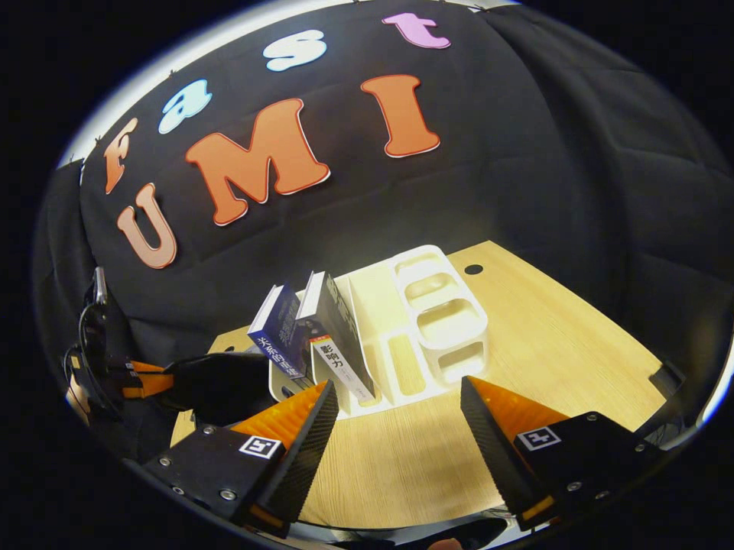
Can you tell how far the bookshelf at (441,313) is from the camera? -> Somewhere near 34.2 cm.
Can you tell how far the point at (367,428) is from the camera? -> Somewhere near 32.5 cm.
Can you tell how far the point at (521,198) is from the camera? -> Somewhere near 63.0 cm.
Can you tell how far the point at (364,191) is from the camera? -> Somewhere near 59.8 cm.
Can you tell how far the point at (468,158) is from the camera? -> Somewhere near 55.7 cm.
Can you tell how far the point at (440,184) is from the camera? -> Somewhere near 60.1 cm.
